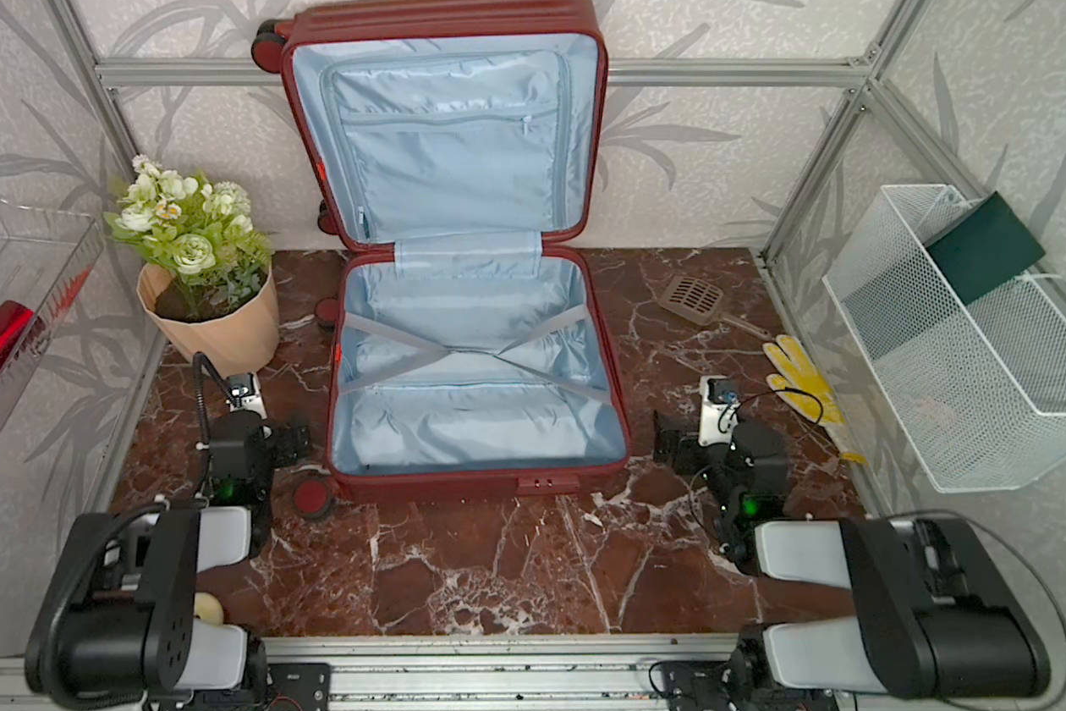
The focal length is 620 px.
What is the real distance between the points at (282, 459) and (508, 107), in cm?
57.9
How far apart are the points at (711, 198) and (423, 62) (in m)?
0.66
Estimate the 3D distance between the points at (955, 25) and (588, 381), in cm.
69.0
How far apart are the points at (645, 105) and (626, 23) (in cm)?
15.2
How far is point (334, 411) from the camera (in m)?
0.89
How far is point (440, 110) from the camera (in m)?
0.87
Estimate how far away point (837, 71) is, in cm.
95.5
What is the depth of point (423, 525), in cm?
88.9
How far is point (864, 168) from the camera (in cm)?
101.3
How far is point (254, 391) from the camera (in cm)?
83.7
